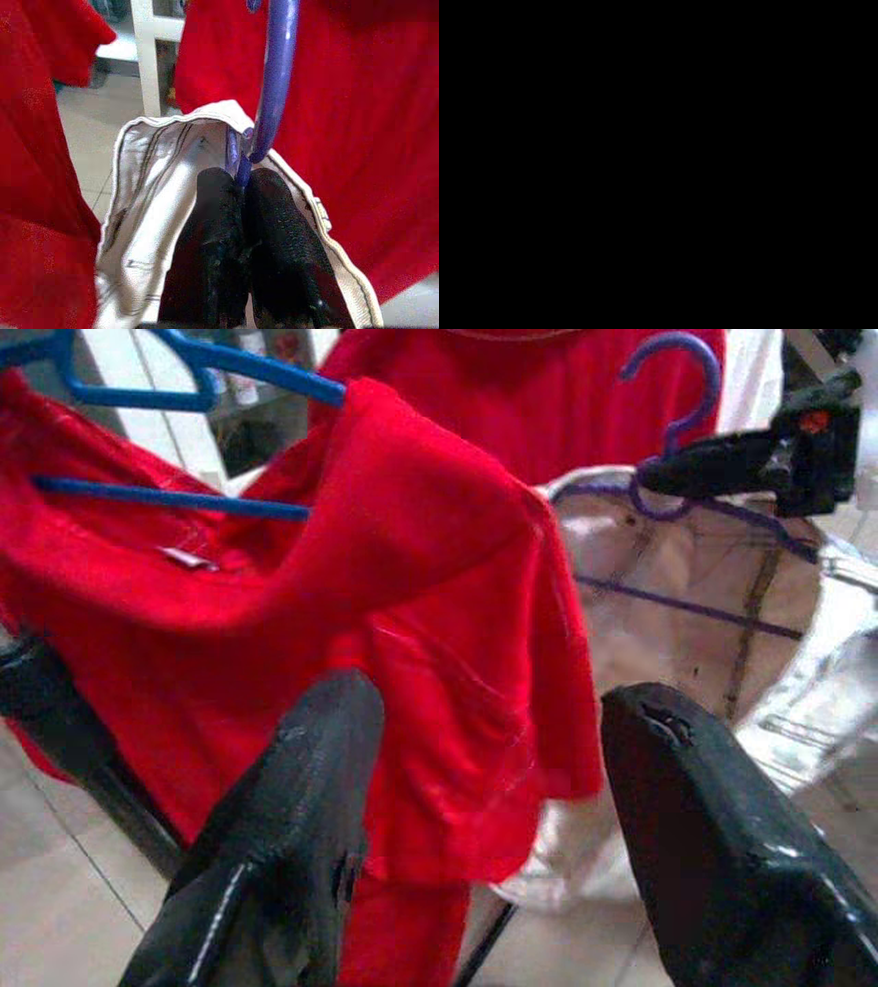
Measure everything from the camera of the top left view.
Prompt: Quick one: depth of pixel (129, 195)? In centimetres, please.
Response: 15.3 cm

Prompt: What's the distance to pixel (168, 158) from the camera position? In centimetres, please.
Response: 14.5 cm

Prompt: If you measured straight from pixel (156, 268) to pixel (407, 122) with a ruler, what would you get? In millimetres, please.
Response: 225 mm

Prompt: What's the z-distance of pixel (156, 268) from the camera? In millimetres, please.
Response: 152 mm

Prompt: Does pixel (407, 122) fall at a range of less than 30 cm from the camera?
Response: yep

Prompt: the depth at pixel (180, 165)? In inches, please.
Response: 5.7 in

